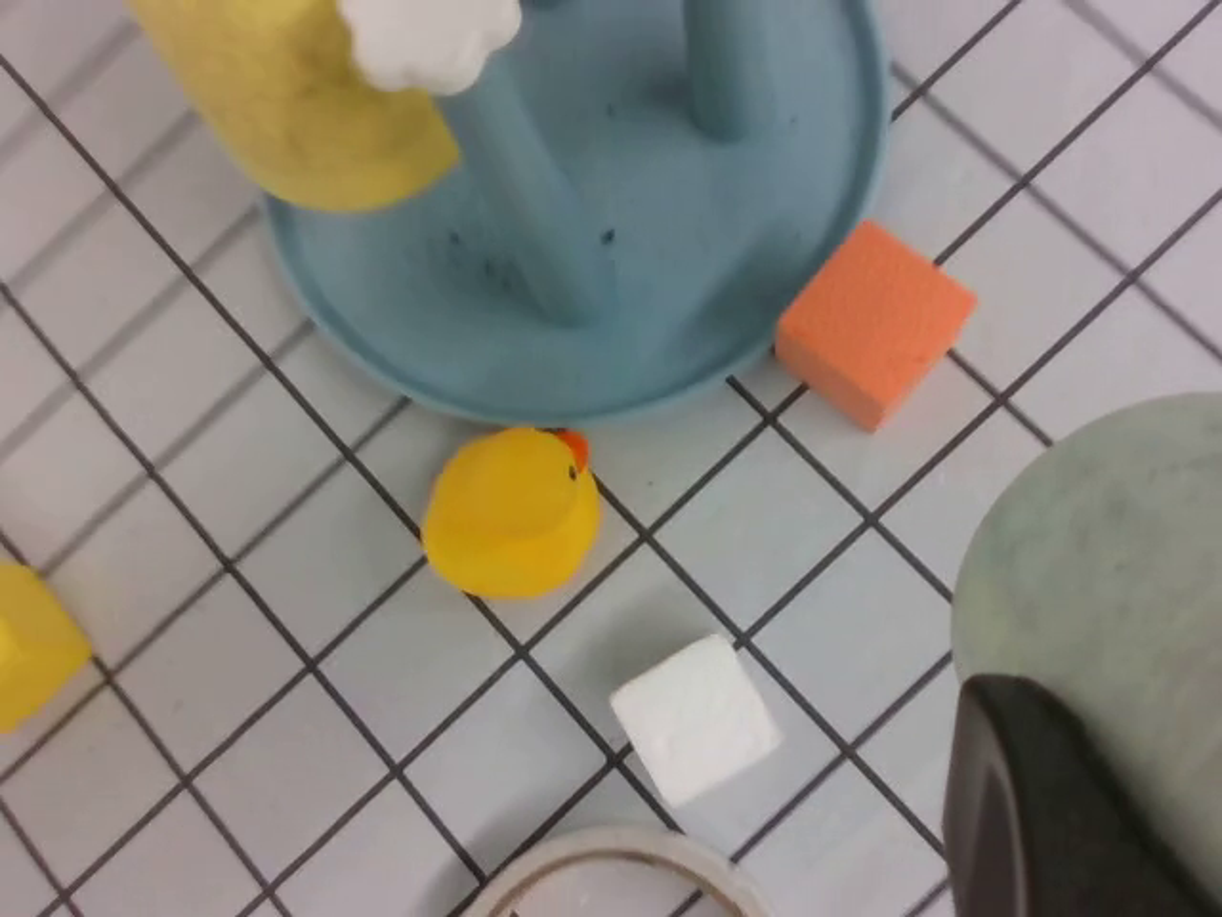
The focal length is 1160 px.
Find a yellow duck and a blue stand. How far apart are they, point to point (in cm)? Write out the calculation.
Yellow duck: pixel (506, 512), depth ≈ 30.1 cm
Blue stand: pixel (575, 287), depth ≈ 32.1 cm
Offset in the image plane ≈ 6.4 cm
Depth offset = 32.1 − 30.1 = 2.0 cm
Distance = √(offset in the image plane² + depth offset²) = √(6.4² + 2.0²) = 6.7 cm
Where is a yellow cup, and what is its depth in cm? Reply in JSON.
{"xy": [308, 98], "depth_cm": 24.9}
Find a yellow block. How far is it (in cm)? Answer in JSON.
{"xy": [29, 640], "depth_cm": 32.0}
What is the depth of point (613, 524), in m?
0.332
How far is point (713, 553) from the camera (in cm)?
32.6
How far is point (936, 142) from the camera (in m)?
0.341
